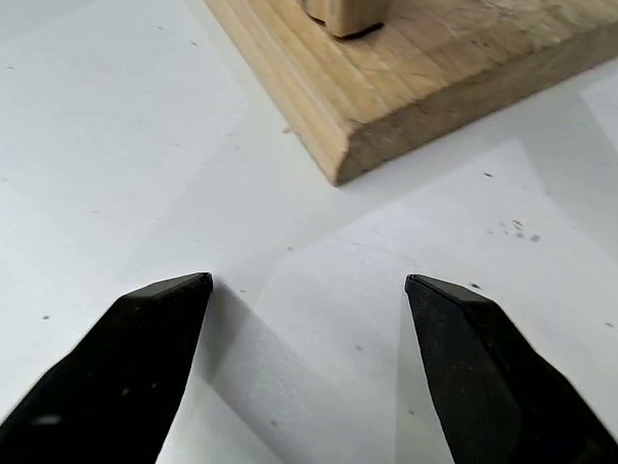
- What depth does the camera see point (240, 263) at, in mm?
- About 106 millimeters.
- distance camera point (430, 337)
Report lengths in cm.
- About 7.7 centimeters.
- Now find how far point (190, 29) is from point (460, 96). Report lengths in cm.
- About 12.4 centimeters.
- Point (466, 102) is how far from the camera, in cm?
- About 11.8 centimeters.
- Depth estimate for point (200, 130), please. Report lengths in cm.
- About 12.9 centimeters.
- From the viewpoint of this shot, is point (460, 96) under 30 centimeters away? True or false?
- True.
